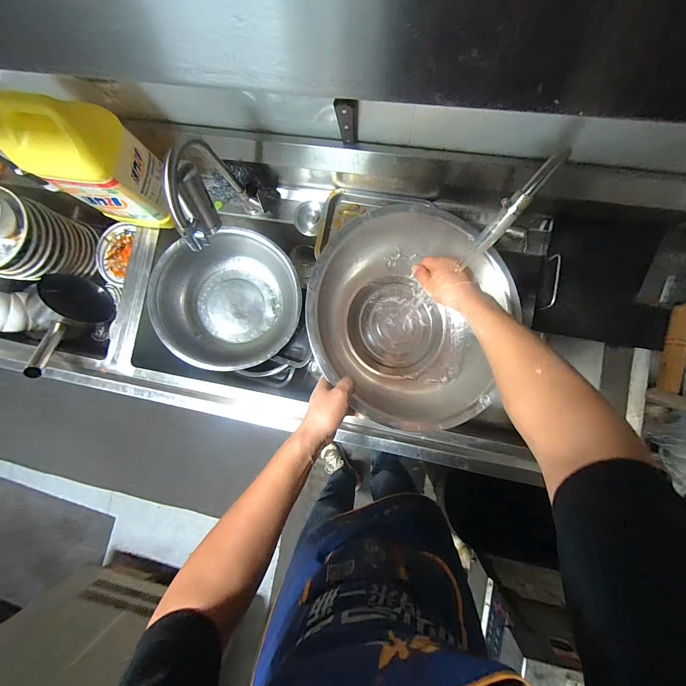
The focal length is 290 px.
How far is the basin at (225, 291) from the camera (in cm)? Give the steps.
Endpoints: (146, 299), (302, 299)
Real span ≈ 38.9 cm
Span in pixels = 302 - 146 = 156 px
Distance from the camera = focal length × real span / span in pixels = 290 × 38.9 / 156 = 72.3 cm
